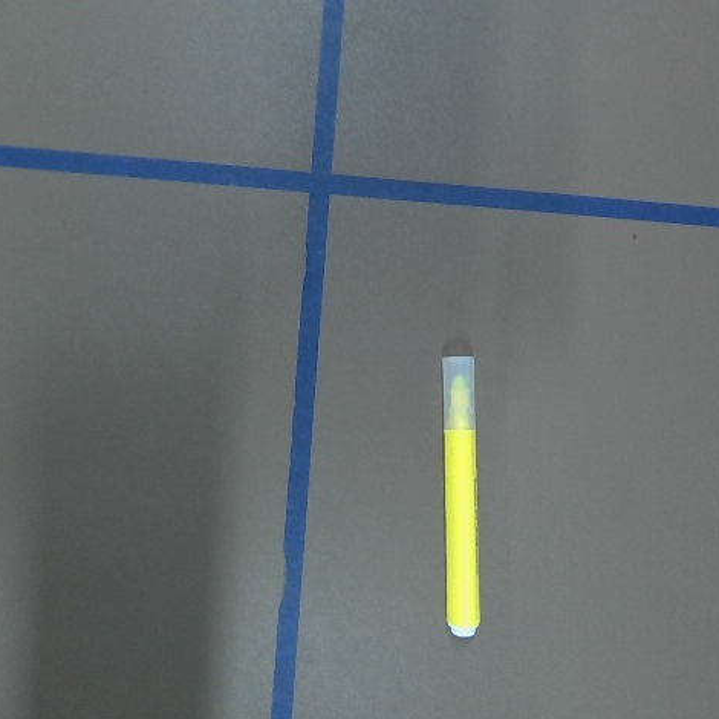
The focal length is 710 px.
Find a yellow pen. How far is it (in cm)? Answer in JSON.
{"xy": [459, 367], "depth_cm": 34.7}
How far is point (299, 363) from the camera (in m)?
0.348
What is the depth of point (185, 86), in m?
0.347
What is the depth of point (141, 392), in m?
0.342
